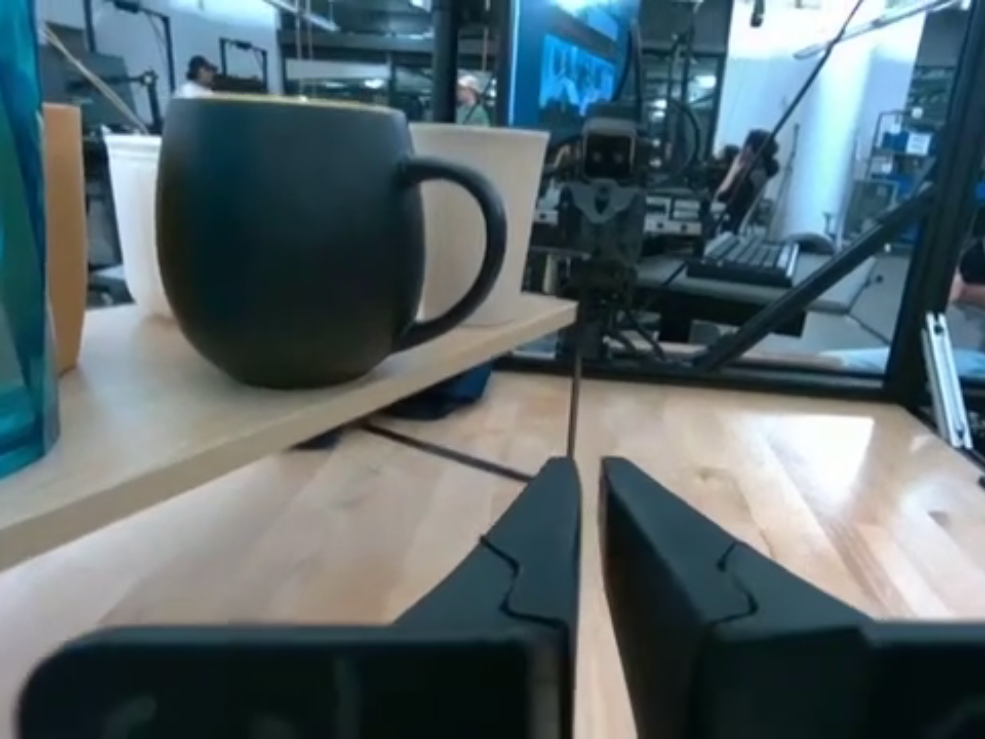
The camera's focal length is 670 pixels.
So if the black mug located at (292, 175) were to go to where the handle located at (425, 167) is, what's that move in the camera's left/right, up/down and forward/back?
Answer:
right: 4.1 centimeters, then up: 1.2 centimeters, then forward: 2.8 centimeters
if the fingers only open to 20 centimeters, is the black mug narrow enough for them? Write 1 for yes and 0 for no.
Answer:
1
